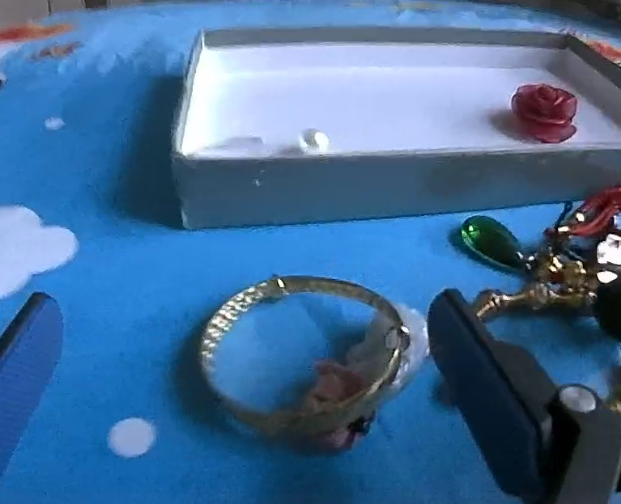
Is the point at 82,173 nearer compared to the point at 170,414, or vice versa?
the point at 170,414

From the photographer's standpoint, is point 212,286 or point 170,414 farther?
point 212,286

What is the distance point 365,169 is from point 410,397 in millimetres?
87

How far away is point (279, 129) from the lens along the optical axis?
10.21 inches

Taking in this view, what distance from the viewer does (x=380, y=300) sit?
0.532ft

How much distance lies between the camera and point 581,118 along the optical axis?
286 mm

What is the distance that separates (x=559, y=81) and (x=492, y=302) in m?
0.25

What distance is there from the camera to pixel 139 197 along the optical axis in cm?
21.4

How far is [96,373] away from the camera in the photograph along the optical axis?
0.471 feet

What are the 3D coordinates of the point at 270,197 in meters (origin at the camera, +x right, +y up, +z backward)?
(-0.015, 0.021, -0.192)

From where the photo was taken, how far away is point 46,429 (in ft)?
0.41

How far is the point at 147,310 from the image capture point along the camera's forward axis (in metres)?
0.17

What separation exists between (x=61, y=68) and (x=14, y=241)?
0.21 metres

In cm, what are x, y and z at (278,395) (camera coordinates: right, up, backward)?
(-0.9, -4.3, -14.4)

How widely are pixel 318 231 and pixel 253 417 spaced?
3.52 inches

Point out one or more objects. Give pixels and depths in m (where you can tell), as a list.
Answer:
- pink flower charm (336, 391): 0.134 m
- white floor (417, 124): 0.272 m
- small pearl bead (313, 141)
- red rose ornament (544, 111): 0.253 m

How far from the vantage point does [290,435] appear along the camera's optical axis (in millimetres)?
133

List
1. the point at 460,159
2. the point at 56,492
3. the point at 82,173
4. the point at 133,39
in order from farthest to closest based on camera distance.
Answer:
the point at 133,39, the point at 82,173, the point at 460,159, the point at 56,492
